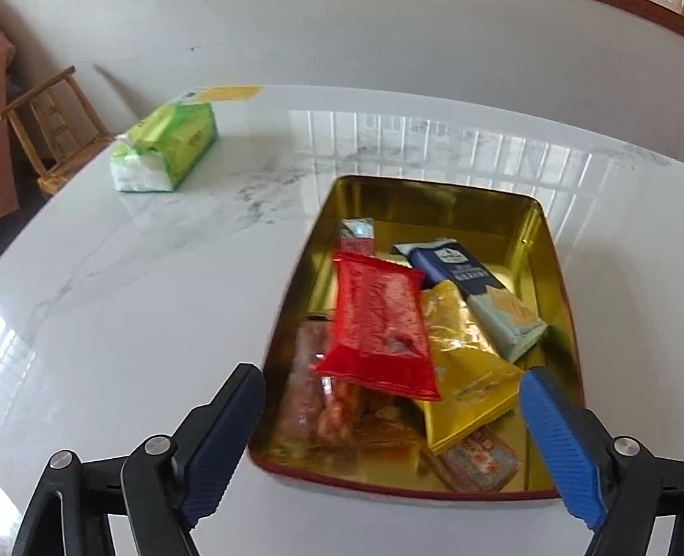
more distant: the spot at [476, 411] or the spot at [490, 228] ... the spot at [490, 228]
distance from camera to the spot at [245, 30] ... 39.4 inches
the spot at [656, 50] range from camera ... 26.0 inches
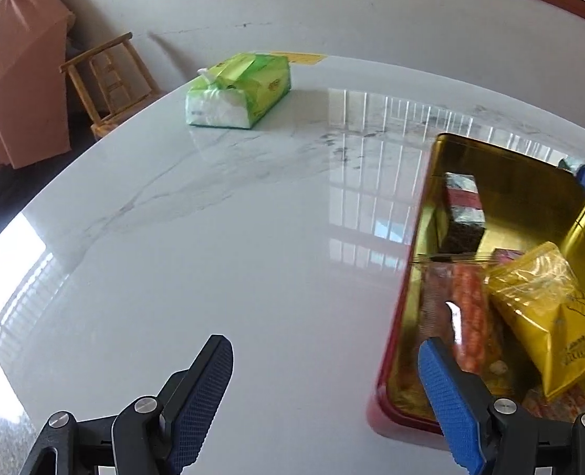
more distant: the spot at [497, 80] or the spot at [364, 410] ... the spot at [497, 80]
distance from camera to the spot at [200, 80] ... 13.8 inches
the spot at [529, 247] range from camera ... 8.6 inches
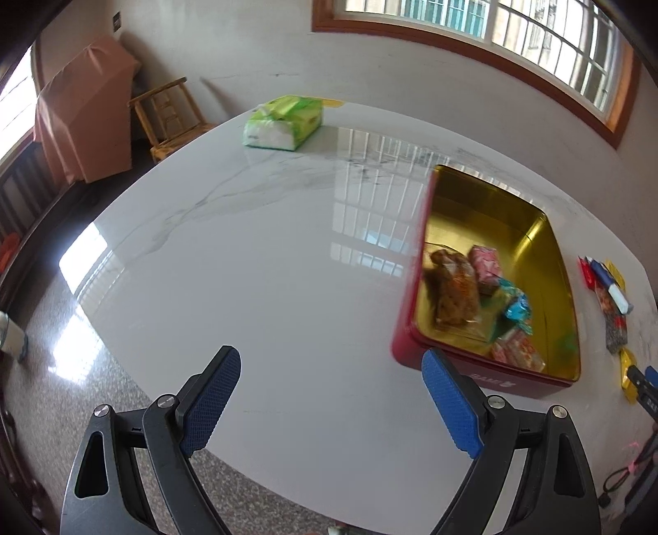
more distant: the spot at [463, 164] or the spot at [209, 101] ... the spot at [209, 101]
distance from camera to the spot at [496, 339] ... 7.0 inches
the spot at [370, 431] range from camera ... 6.1 inches
